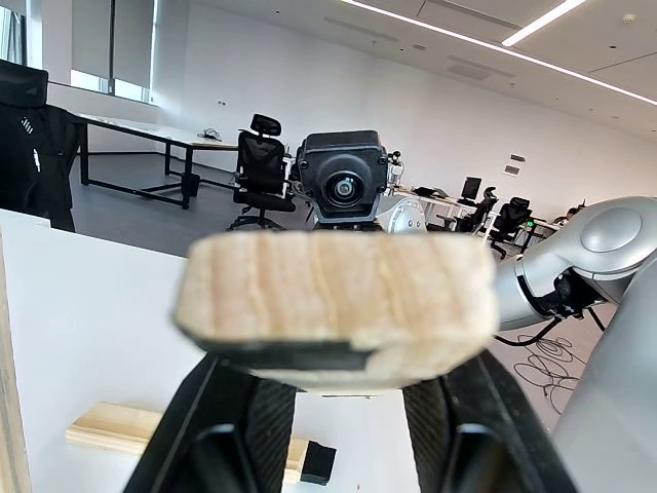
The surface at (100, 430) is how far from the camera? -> approximately 28.6 cm
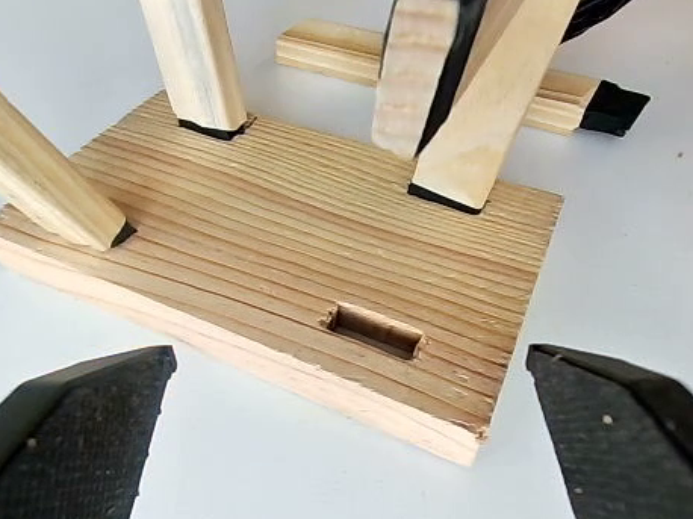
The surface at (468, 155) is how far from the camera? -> approximately 21.6 cm
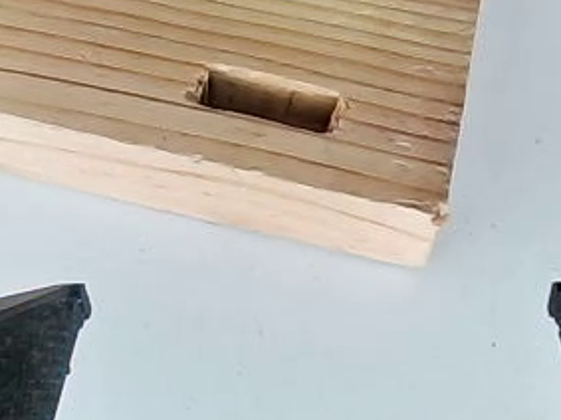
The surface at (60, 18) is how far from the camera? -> approximately 17.8 cm
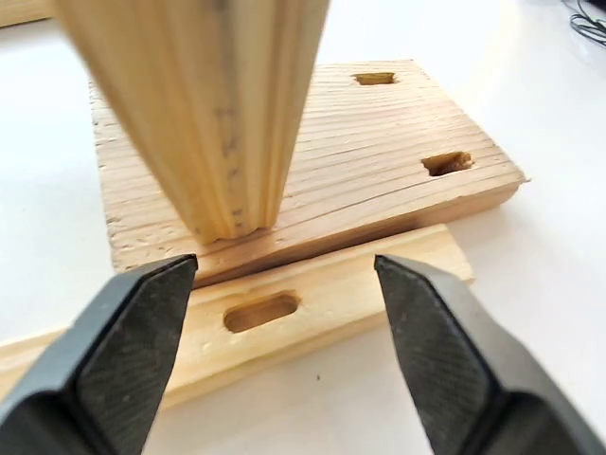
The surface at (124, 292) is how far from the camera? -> approximately 6.7 cm
